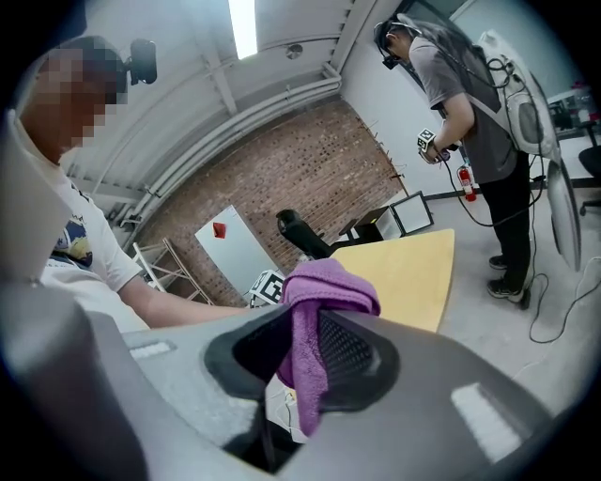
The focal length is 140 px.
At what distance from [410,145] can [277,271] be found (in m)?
2.550

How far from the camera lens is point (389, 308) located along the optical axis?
292mm

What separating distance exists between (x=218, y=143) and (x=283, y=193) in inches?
44.39

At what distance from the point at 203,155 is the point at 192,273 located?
67.58 inches

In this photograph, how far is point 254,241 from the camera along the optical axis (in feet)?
4.495

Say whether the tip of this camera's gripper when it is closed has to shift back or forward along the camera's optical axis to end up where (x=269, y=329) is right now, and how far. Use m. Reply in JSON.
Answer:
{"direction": "back", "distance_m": 0.033}

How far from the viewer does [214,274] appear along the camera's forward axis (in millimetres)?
1879

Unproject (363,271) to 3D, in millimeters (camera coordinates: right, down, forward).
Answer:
(223, 124, 498)

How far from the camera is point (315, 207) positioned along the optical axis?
2.017 meters

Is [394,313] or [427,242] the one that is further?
[427,242]

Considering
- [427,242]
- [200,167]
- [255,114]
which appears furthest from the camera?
[200,167]

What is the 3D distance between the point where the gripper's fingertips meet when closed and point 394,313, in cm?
29.4

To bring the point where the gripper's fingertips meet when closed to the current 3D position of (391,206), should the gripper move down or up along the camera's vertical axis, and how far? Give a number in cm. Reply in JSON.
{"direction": "up", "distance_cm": 44.5}

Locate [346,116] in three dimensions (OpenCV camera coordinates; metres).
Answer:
(0.735, -2.063, 1.930)

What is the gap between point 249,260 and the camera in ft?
4.481

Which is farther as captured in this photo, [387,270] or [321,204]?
[321,204]

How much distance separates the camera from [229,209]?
1298 millimetres

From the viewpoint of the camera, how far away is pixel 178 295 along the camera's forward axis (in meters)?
1.743

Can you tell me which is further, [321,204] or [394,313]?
[321,204]

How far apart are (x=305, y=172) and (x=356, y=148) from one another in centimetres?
96.0

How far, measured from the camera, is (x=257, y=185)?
6.149ft

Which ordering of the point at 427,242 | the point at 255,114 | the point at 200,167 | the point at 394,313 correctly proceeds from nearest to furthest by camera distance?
the point at 394,313
the point at 427,242
the point at 255,114
the point at 200,167

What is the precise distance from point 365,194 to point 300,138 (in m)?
1.326

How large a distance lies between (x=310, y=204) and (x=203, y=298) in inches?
83.36

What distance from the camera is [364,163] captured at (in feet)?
6.719

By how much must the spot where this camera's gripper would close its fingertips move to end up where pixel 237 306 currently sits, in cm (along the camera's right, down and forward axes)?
(-102.1, 100.4, 185.8)

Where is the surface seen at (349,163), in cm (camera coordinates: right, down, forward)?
(72.0, -116.2, 201.8)
